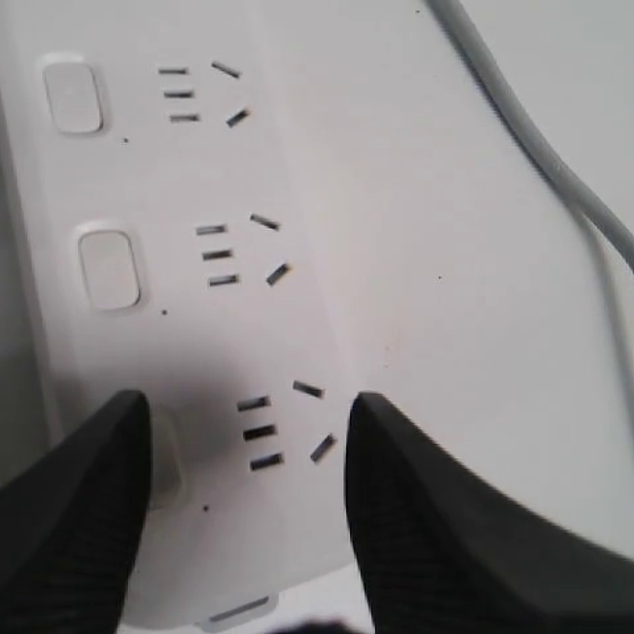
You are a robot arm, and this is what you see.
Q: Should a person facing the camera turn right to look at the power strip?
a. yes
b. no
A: a
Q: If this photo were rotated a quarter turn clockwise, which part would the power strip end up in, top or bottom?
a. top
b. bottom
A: a
